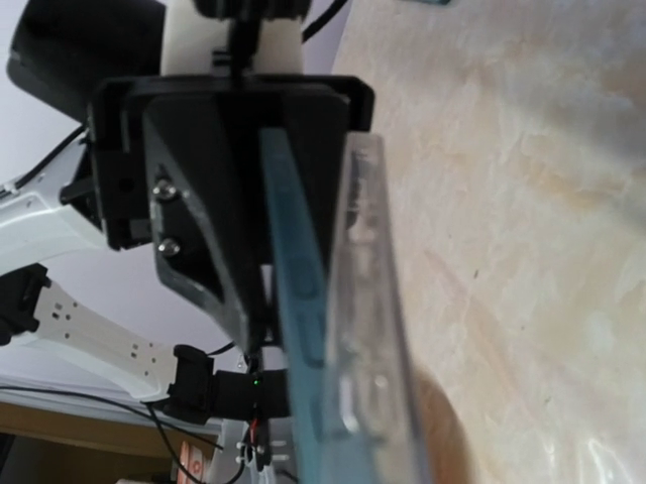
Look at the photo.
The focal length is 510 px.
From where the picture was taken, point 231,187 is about 130 mm away.
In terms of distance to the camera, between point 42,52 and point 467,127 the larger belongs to point 467,127.
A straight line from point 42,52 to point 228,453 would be 767 mm long.
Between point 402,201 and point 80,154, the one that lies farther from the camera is point 402,201.
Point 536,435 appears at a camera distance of 199 mm.
